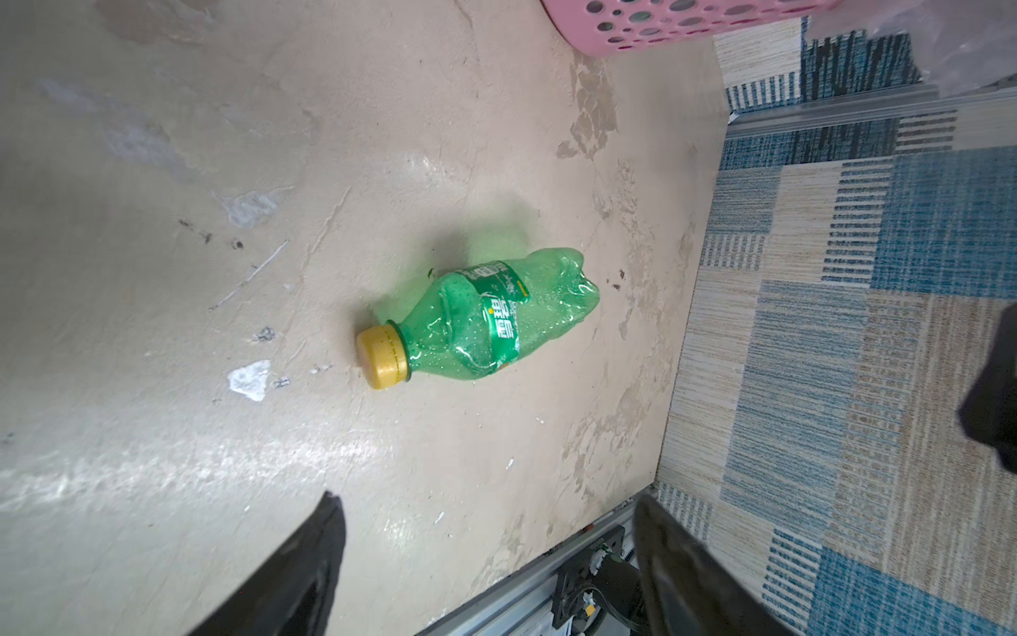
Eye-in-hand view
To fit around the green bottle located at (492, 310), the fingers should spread 5.7 centimetres.
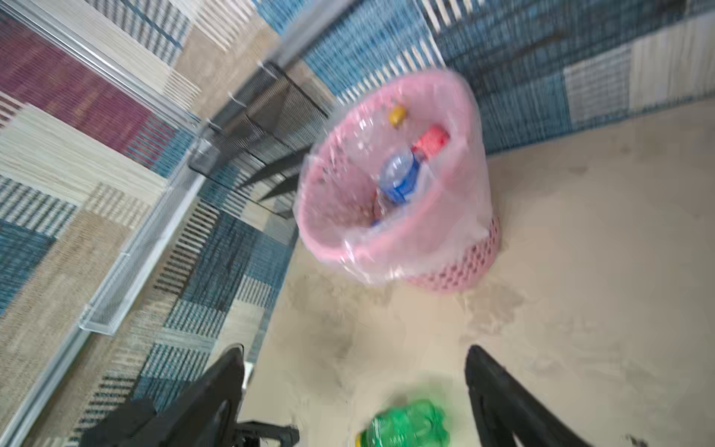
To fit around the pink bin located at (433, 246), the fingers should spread 26.1 centimetres.
